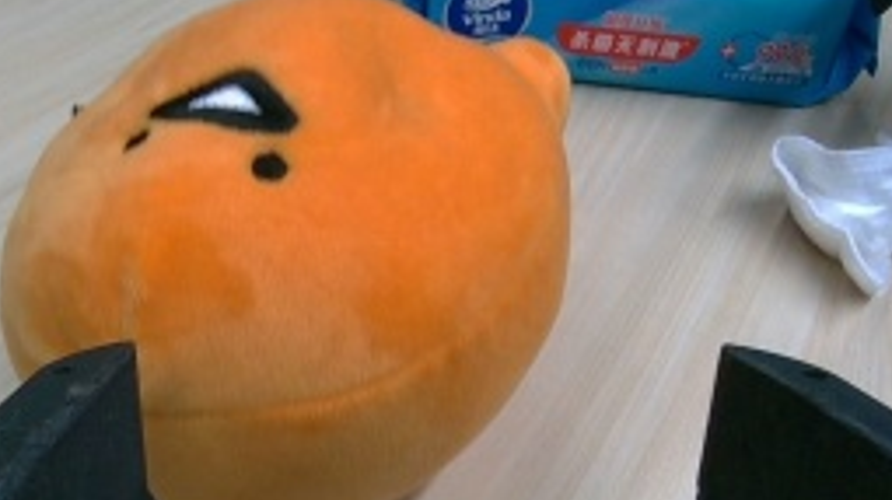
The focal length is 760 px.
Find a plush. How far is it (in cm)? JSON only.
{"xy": [299, 246], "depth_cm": 12.8}
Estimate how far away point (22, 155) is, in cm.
29.5
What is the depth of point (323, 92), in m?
0.140
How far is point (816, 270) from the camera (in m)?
0.269
